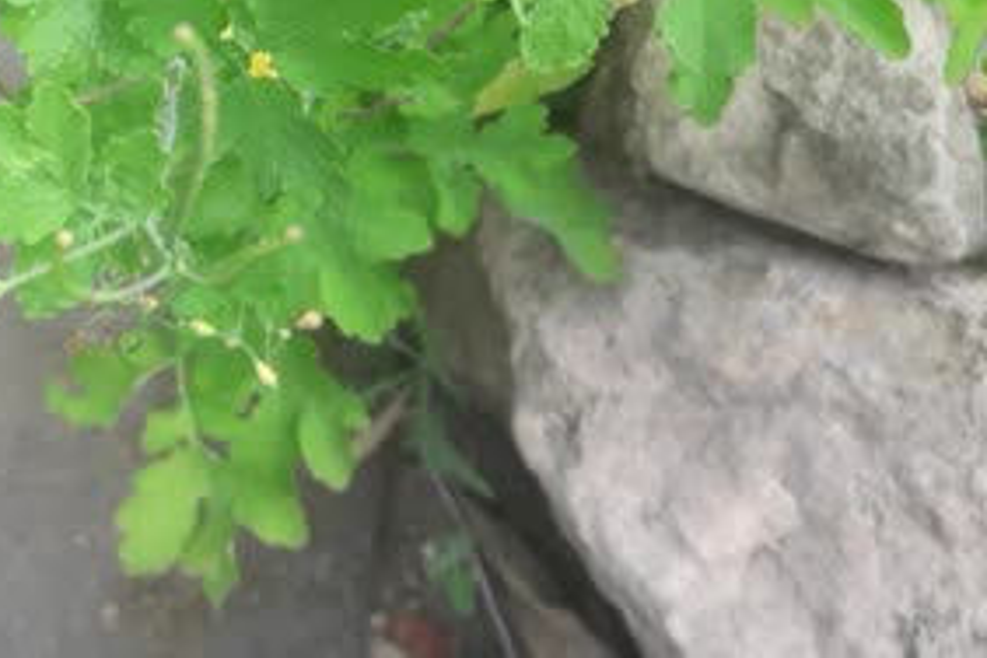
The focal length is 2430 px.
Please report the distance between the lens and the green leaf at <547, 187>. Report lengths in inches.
about 16.1 in
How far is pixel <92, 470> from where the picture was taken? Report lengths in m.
about 0.503 m
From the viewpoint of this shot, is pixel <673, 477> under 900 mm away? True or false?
true
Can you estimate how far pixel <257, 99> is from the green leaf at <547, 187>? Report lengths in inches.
about 4.8 in
